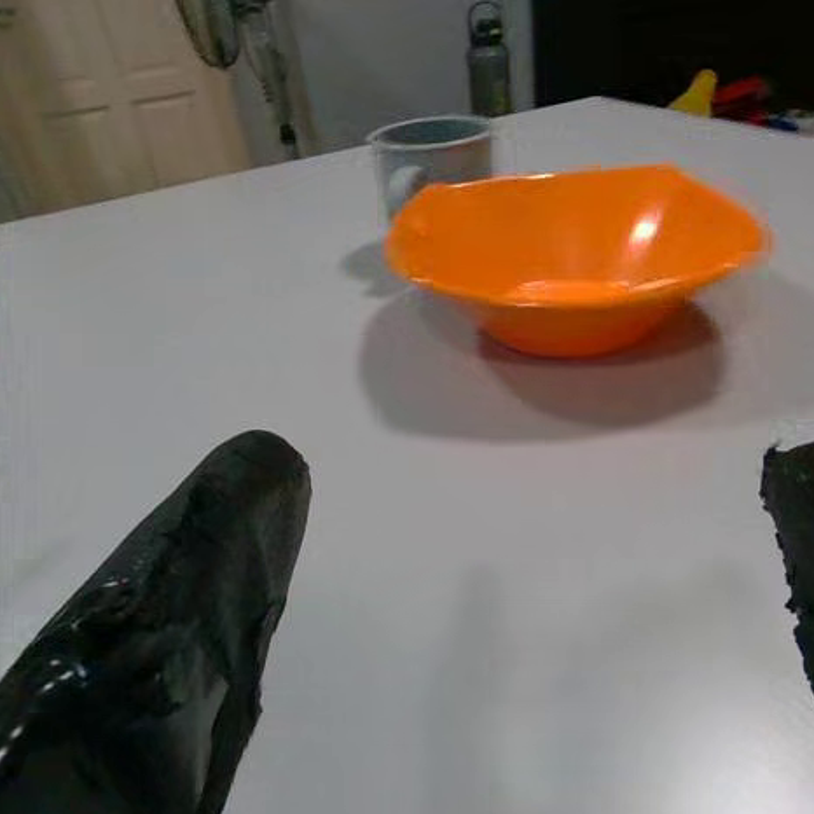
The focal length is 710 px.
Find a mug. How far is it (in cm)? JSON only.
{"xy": [432, 149], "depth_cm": 41.4}
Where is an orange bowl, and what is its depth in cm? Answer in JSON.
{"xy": [568, 262], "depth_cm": 40.9}
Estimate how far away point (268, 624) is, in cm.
8.3
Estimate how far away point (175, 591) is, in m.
0.064
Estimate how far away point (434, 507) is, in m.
0.263
